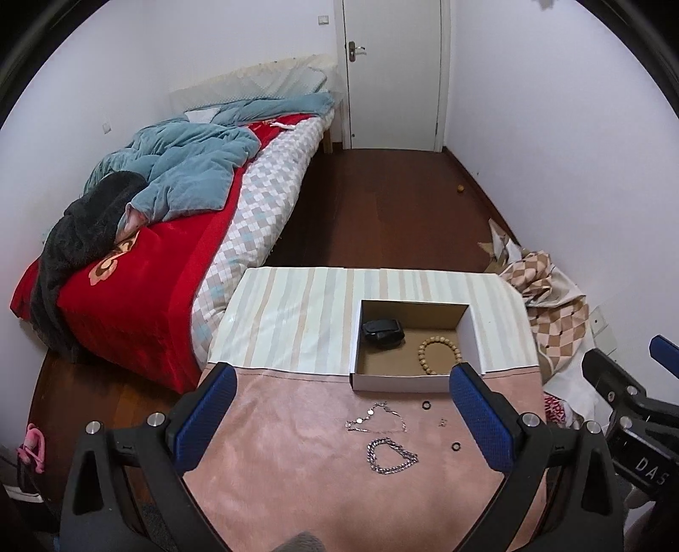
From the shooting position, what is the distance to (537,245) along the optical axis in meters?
0.928

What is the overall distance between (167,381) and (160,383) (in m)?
0.063

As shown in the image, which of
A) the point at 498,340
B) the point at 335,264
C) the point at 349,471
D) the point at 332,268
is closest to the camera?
the point at 349,471

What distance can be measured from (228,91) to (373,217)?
166.3 cm

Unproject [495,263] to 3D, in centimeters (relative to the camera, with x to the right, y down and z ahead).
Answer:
(57.1, -9.4, 84.5)

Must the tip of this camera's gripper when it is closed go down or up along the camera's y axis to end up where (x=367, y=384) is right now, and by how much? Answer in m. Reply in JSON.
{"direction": "down", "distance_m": 0.094}

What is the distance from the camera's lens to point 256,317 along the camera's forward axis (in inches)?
17.55

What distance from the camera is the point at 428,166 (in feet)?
5.985

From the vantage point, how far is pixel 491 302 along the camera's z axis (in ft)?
1.434

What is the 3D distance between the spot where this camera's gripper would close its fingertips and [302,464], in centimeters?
25.8

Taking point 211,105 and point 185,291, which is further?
point 211,105

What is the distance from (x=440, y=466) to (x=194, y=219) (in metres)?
0.740

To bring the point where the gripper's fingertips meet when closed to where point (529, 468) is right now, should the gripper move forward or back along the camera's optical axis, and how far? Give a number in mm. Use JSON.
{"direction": "back", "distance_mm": 89}

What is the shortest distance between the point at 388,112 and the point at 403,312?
82.61 inches

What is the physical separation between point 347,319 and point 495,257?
73.0cm

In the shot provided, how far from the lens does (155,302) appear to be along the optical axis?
1.354 feet

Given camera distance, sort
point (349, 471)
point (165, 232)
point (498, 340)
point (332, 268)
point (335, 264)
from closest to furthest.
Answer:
point (349, 471), point (498, 340), point (332, 268), point (165, 232), point (335, 264)

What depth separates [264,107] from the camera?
1430mm

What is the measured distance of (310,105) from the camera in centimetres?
137.4

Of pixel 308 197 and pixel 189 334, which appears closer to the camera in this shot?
pixel 189 334

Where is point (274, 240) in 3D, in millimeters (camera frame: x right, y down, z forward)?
(-173, -123, 655)

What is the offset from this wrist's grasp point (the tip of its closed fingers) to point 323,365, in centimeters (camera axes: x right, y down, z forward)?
(-2.8, 8.3, 25.4)

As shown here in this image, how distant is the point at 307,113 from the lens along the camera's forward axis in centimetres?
135.6

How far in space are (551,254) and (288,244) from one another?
48.02 inches

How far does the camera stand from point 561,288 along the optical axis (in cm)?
65.7

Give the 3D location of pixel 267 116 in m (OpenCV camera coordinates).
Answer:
(-0.481, -1.126, 1.389)

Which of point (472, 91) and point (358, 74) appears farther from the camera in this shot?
point (358, 74)
